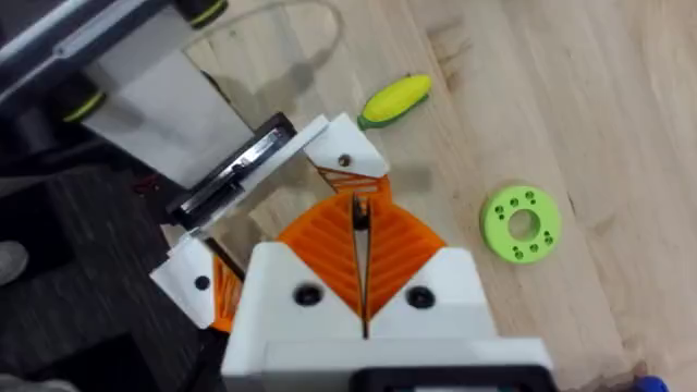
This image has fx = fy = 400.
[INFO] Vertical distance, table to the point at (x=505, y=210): 1.9 cm
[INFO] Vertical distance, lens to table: 45.3 cm
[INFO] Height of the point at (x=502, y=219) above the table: 1.6 cm
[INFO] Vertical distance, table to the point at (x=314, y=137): 18.3 cm
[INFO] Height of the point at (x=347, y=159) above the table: 17.1 cm
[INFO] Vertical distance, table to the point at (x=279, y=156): 19.1 cm
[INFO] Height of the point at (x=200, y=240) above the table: 17.9 cm
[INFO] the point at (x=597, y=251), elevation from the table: 0.0 cm
